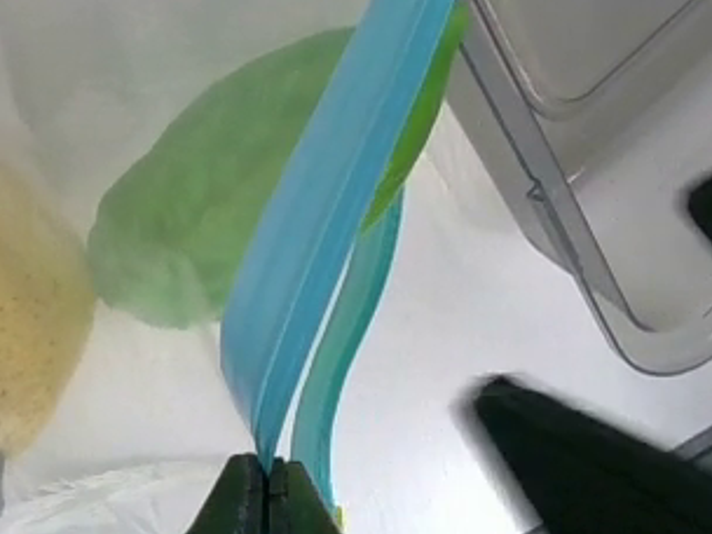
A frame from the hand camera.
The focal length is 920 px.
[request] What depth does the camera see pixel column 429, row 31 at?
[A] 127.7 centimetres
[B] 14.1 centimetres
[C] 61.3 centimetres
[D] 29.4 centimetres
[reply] [B] 14.1 centimetres
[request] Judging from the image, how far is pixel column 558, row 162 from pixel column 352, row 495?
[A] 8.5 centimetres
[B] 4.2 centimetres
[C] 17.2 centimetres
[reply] [C] 17.2 centimetres
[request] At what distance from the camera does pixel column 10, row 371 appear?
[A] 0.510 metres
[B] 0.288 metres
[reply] [B] 0.288 metres
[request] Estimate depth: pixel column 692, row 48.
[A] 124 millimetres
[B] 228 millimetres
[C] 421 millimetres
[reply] [C] 421 millimetres
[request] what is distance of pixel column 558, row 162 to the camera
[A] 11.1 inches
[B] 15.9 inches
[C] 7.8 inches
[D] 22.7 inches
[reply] [B] 15.9 inches
